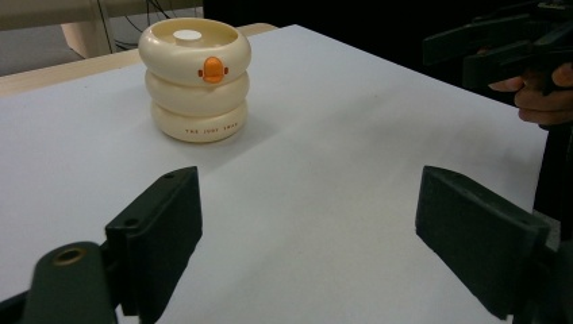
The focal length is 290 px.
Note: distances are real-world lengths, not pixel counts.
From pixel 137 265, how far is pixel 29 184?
25.5cm

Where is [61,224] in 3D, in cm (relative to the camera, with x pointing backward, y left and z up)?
(-21.9, 17.0, -4.7)

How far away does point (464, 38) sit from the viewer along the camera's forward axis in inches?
10.49

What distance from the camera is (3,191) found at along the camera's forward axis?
0.235 meters

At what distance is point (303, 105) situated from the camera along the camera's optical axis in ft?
1.304

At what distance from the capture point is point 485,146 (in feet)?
1.257

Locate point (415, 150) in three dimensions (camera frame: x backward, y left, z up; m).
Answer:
(-0.354, -0.156, 0.014)

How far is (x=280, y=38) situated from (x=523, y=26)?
0.421 metres

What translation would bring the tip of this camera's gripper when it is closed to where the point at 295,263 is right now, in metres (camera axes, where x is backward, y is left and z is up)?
(-0.107, 0.003, -0.069)

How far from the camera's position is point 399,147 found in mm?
355

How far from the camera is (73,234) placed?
0.215m

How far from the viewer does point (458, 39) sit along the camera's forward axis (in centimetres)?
26.8

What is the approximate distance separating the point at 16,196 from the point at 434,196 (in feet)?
0.977

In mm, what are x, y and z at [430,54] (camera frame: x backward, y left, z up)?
(-278, -137, 103)

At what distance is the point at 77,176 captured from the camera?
25.6 centimetres

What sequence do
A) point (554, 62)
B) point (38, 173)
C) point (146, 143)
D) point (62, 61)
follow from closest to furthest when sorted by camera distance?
point (554, 62) → point (38, 173) → point (146, 143) → point (62, 61)

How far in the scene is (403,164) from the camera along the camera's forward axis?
0.331m

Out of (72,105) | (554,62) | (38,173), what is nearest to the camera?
(554,62)

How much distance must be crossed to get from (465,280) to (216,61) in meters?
0.234

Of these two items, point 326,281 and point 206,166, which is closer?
point 326,281

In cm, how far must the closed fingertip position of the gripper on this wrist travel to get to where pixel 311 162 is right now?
19.9

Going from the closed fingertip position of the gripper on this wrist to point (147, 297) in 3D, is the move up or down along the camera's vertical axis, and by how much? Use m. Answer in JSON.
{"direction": "down", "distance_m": 0.024}

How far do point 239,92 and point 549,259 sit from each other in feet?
0.877

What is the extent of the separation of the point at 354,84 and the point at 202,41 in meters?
0.260

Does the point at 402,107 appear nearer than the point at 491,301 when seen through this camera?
No

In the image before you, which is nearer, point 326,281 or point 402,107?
point 326,281

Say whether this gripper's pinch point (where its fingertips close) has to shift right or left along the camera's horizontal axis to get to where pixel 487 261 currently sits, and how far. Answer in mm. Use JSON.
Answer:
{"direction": "right", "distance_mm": 41}
